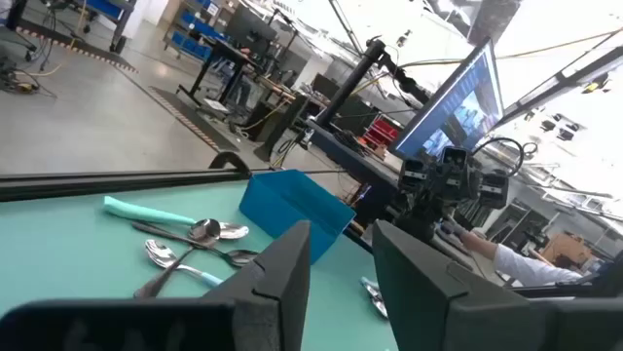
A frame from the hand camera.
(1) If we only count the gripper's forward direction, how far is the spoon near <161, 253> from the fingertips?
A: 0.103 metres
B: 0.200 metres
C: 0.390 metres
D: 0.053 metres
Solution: B: 0.200 metres
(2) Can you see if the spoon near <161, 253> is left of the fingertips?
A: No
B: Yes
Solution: B: Yes
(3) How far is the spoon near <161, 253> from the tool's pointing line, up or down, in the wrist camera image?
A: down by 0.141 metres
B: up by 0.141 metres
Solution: A: down by 0.141 metres
